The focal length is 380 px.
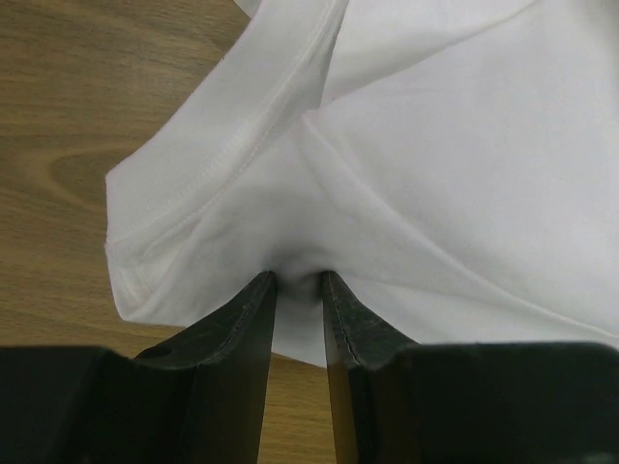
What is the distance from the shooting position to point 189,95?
0.423 ft

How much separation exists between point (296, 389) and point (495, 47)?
156mm

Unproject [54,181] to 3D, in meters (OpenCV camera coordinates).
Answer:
(-0.095, -0.021, 0.137)

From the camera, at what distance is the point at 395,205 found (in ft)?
0.454

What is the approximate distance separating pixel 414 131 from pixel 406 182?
0.058 ft

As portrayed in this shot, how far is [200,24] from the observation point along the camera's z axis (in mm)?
122

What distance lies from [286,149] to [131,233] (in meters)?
0.067

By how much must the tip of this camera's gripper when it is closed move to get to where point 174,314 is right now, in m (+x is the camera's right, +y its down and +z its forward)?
(-0.051, 0.015, 0.005)

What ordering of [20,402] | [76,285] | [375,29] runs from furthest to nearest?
[76,285], [375,29], [20,402]

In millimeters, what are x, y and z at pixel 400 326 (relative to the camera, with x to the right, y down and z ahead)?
(37, 37, 157)

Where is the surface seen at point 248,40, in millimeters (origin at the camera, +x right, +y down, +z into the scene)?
(-21, -64, 122)

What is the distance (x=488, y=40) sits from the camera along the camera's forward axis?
0.124 meters

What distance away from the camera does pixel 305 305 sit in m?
0.156

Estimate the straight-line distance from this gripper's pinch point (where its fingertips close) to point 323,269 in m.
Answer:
0.011

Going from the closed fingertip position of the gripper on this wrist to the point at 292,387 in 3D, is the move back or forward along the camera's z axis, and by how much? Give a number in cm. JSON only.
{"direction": "forward", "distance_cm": 2.2}

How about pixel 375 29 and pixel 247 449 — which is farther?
pixel 375 29

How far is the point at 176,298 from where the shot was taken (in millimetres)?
152

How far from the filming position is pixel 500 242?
0.143 meters

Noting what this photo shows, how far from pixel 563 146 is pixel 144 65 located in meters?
0.149

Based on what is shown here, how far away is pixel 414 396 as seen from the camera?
0.107 feet

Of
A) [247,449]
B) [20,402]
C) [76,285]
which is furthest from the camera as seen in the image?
[76,285]

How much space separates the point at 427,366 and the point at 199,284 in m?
0.130

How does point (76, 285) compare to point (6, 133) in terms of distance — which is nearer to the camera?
point (6, 133)

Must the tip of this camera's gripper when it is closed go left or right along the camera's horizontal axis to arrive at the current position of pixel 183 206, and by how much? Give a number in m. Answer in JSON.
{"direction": "left", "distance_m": 0.042}

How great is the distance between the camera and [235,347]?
80 mm

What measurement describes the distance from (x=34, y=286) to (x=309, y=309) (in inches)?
4.41
